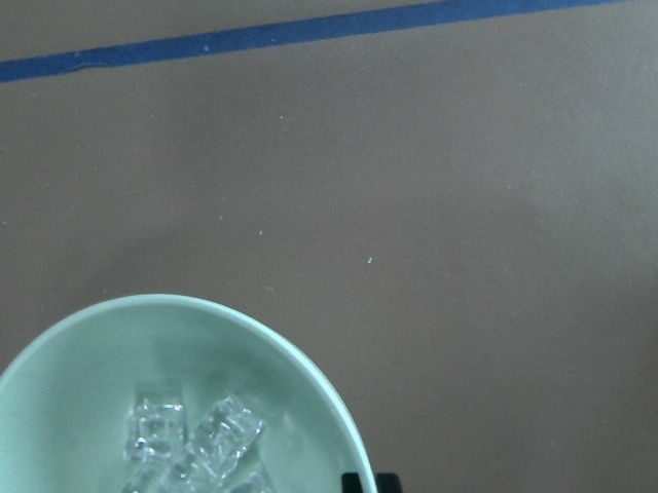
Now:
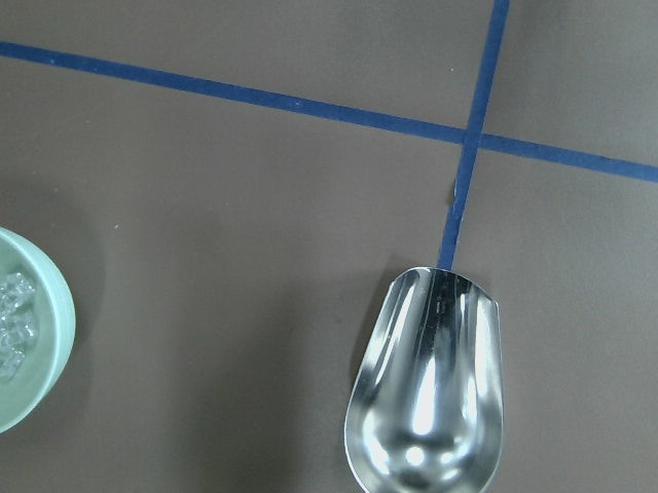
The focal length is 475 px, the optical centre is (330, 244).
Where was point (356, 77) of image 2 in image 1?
out of view
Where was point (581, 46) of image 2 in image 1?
out of view
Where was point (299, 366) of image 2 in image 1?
out of view
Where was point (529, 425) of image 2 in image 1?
out of view
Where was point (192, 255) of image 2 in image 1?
[505, 267]
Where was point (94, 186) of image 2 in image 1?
[319, 209]
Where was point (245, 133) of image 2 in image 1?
[527, 57]
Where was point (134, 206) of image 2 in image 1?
[390, 221]
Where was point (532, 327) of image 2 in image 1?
out of view
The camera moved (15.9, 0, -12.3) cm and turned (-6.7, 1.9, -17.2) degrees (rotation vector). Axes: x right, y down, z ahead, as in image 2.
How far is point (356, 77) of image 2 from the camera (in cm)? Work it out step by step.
Same point in image 1: out of view, so can't triangulate
Depth ≈ 31.7 cm
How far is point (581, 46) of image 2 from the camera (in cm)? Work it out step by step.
Same point in image 1: out of view, so can't triangulate
Depth ≈ 31.0 cm
